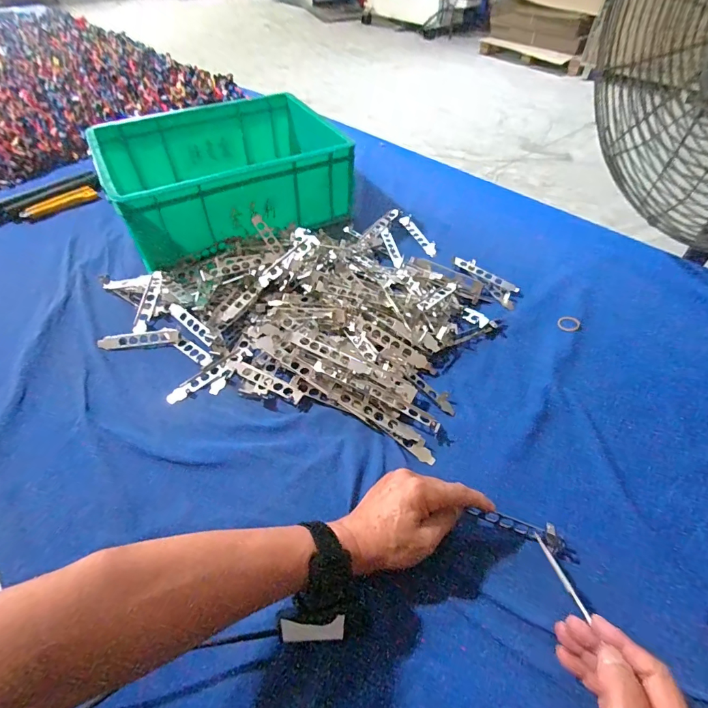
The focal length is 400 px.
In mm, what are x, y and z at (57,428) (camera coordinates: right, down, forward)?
(-370, 92, 501)

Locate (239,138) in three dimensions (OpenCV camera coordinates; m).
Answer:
(-0.261, -0.489, 0.912)

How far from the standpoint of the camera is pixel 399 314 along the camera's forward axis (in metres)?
0.575

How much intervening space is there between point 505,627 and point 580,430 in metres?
0.243

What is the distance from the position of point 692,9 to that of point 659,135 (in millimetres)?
141

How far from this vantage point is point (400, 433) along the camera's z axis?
478mm

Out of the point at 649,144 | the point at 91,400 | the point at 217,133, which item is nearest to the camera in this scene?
the point at 91,400

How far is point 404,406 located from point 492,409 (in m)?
0.116

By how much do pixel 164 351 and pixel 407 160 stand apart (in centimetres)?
77.7

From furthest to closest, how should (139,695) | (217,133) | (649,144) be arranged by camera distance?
(217,133) > (649,144) > (139,695)

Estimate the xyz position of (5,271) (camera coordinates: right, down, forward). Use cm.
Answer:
(-62.5, -14.7, 71.9)

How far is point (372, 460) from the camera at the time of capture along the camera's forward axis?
1.533 feet

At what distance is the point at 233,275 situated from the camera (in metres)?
0.633

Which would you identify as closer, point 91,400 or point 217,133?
point 91,400

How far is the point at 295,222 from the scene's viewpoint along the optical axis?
0.757 meters

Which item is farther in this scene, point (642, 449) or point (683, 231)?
point (683, 231)

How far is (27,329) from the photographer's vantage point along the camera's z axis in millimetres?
621

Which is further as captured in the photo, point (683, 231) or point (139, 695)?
point (683, 231)

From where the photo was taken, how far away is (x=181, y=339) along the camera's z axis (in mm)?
587

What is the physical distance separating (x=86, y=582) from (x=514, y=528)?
366mm

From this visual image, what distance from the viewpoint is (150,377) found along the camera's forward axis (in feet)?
1.836

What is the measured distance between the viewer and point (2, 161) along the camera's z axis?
911 mm

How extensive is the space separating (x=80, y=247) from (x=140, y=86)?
80.1 centimetres
